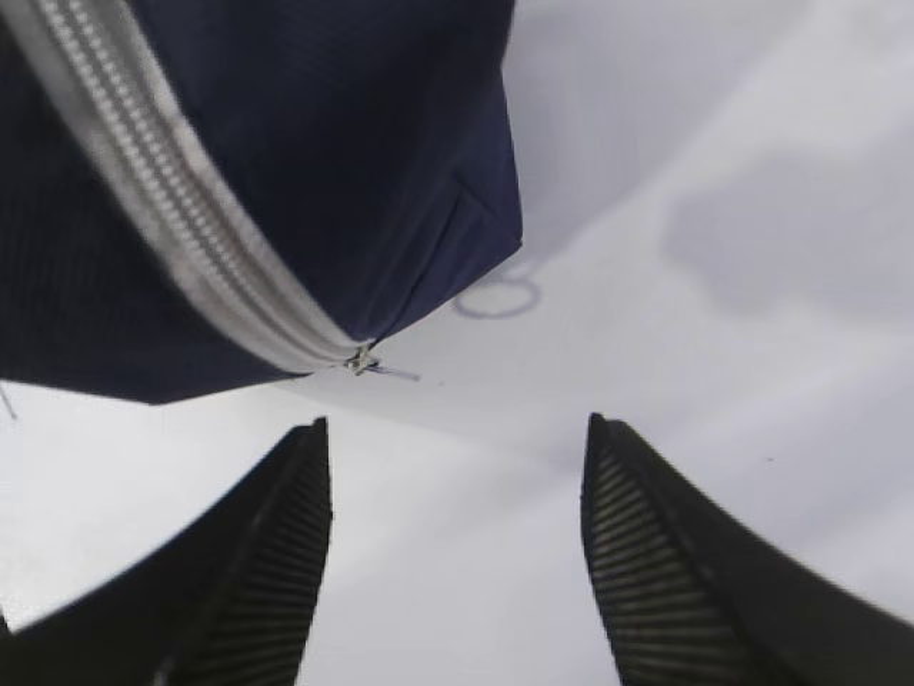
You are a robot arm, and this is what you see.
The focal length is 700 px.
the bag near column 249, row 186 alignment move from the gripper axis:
Left by 3 cm, up by 5 cm
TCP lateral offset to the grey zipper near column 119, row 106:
Left by 4 cm
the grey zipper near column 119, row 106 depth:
9 cm
